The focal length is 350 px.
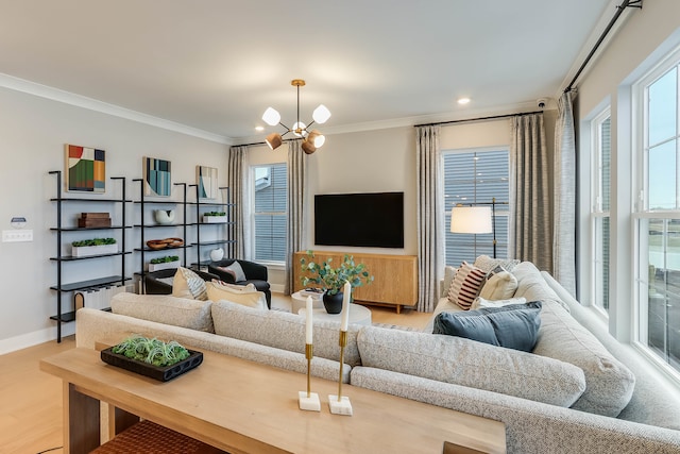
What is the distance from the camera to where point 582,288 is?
3561 millimetres

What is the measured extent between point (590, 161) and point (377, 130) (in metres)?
2.66

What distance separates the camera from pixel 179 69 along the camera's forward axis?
10.6 feet

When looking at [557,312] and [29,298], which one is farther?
[29,298]

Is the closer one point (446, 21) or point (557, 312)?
point (557, 312)

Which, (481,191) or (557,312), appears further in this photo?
(481,191)

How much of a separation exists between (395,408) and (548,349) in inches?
27.0

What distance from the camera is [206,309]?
188 cm

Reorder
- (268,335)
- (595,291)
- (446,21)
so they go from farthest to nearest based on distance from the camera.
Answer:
(595,291)
(446,21)
(268,335)

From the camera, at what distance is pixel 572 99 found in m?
3.67

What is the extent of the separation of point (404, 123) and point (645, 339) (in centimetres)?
362

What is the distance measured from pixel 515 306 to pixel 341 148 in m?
4.14

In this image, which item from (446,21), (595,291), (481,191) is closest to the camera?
(446,21)

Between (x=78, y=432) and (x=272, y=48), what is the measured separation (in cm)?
275

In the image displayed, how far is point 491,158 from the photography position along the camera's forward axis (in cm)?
466

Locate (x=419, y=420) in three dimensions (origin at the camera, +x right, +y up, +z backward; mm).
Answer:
(243, -593, -1085)

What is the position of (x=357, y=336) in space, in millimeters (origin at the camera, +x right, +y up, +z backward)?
(71, -443, -1433)

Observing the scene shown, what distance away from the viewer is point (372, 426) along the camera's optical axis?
1055 millimetres

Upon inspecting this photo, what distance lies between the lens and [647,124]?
7.32 feet

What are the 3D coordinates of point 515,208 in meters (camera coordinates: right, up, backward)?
(2.16, 0.22, -4.34)

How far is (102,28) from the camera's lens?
2.53m

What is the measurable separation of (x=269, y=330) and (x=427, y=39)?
95.6 inches

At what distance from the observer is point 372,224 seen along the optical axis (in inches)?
205
